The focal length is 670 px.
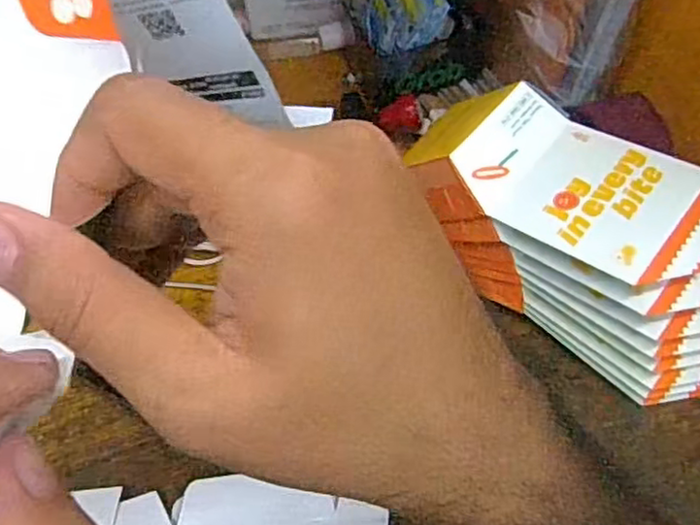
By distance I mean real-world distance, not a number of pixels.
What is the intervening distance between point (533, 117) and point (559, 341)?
172 mm

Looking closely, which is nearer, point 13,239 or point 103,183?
point 13,239

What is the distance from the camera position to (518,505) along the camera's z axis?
0.188 metres

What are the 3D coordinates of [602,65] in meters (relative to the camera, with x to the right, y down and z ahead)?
(0.224, -0.175, 0.583)

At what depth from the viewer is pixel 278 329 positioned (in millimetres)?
153

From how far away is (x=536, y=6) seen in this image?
22.23 inches

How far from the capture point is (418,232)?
0.558 ft

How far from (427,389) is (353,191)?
5.2 cm

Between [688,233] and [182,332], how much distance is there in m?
0.365

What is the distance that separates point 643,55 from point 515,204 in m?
0.243

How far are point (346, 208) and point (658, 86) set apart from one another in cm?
51.6

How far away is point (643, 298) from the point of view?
0.415 m

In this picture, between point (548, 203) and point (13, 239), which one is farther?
point (548, 203)

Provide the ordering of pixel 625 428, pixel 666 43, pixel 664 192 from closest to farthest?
pixel 664 192
pixel 625 428
pixel 666 43

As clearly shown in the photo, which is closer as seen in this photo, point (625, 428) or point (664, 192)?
point (664, 192)

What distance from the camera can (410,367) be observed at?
0.529 ft

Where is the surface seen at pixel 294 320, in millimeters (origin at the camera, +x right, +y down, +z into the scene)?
(-12, 13, 152)

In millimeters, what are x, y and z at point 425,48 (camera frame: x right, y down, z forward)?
(71, -201, 622)

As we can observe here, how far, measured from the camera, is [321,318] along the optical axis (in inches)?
6.01

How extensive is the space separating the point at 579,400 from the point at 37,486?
430mm

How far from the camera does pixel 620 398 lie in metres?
0.490

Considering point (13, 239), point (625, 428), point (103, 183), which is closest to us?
point (13, 239)

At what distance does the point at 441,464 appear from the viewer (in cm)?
17.0
